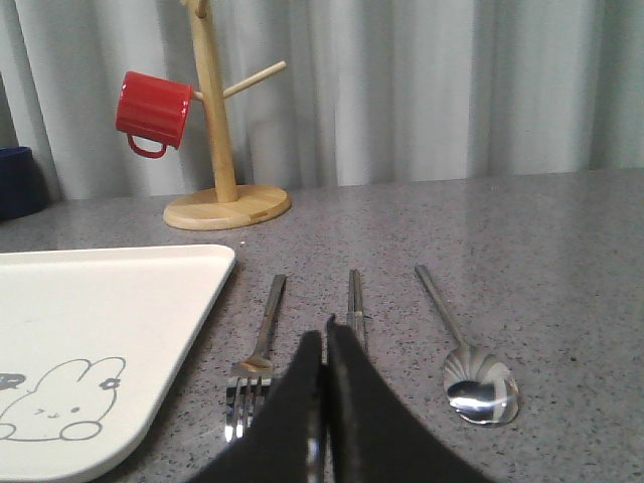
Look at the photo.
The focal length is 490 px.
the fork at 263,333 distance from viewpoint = 33 centimeters
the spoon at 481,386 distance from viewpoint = 25 centimeters
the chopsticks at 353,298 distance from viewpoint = 37 centimeters
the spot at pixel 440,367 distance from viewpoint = 28 centimeters
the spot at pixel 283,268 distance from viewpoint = 43 centimeters
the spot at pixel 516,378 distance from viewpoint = 27 centimeters
